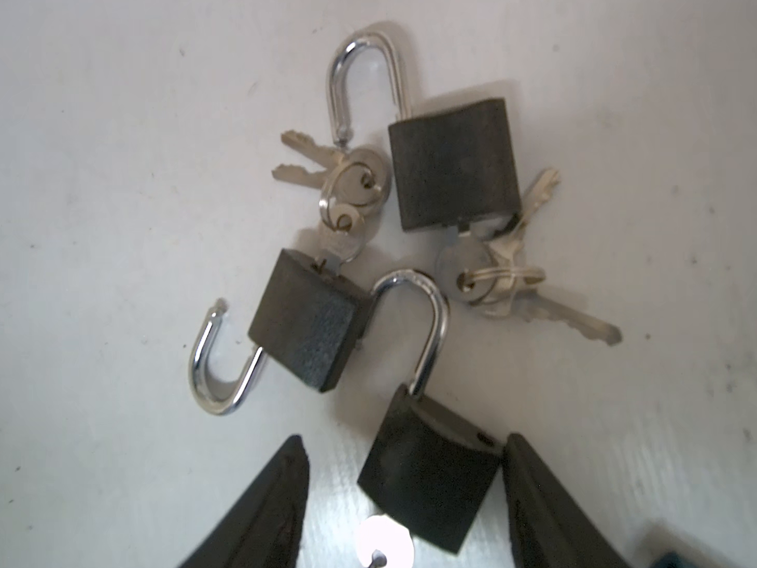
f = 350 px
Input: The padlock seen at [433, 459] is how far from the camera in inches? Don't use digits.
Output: Four inches.
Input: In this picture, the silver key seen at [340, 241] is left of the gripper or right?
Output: Left.
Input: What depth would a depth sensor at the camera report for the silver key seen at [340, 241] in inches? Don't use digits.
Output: Four inches.
